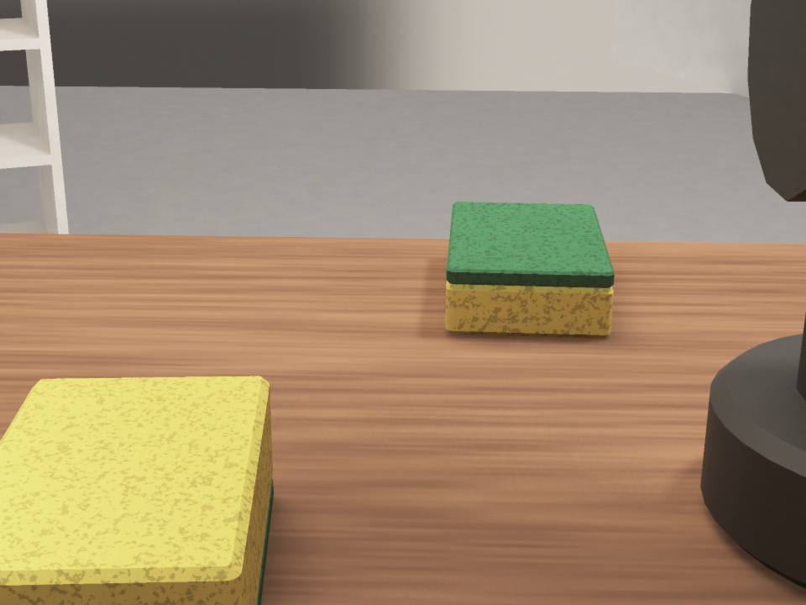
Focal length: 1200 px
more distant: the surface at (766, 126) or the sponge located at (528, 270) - The sponge located at (528, 270).
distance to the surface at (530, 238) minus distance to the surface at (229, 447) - 7.5in.
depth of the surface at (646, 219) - 119.3in.
